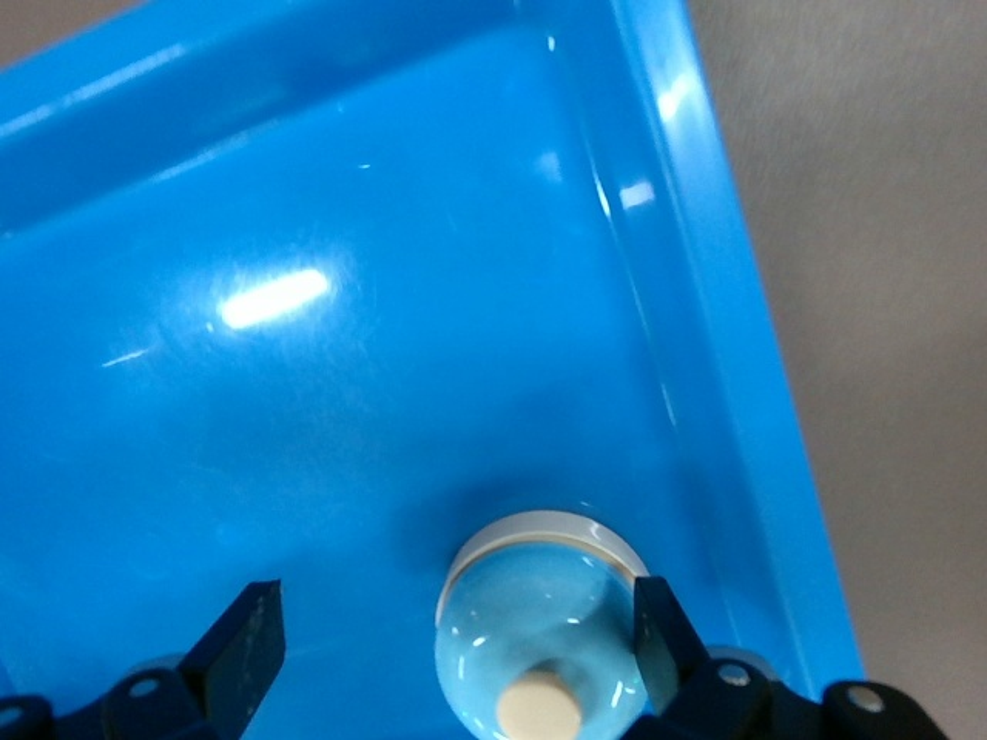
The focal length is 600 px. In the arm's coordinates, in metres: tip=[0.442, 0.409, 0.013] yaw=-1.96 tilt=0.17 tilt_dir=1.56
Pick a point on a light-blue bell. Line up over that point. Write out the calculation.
Light-blue bell: at (540, 632)
Going straight down, the gripper lands at: (457, 589)
Gap right in the picture ≈ 0.024 m
Gap up in the picture ≈ 0.001 m
Picture right, in the arm's axes = (cos(yaw), sin(yaw)) = (cos(-1.96), sin(-1.96)) = (-0.379, -0.925)
Picture up, in the arm's axes = (-sin(yaw), cos(yaw)) = (0.925, -0.379)
Move = gap right · picture right + gap up · picture up = 0.024 · (-0.379, -0.925) + 0.001 · (0.925, -0.379) = (-0.008, -0.023) m
Goal = tip + move = (0.442, 0.409) + (-0.008, -0.023) = (0.434, 0.386) m
Length of the move = √((-0.008)² + (-0.023)²) = 0.024 m
Lined up before moving (within 0.02 m)? 0.024 ≥ 0.02, so no
